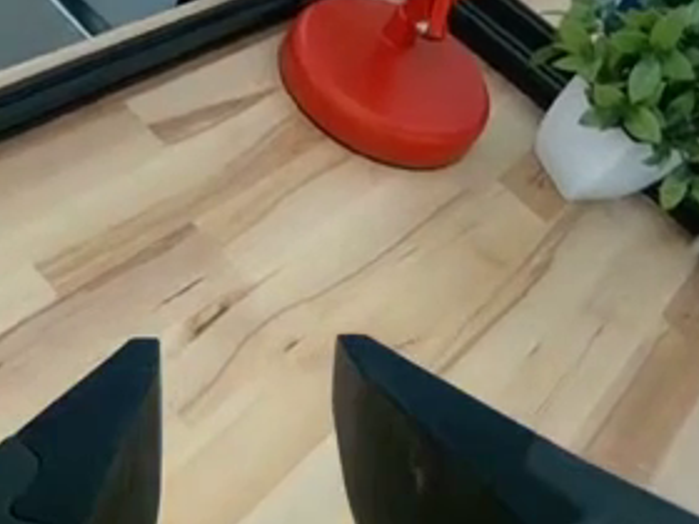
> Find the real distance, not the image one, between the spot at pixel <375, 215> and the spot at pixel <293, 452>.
Approx. 173 millimeters
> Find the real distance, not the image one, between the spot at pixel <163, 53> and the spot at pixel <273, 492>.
Approx. 277 millimeters
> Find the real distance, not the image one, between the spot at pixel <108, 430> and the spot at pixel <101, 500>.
Approx. 14 millimeters
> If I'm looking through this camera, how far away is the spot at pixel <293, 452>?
Approx. 386 millimeters
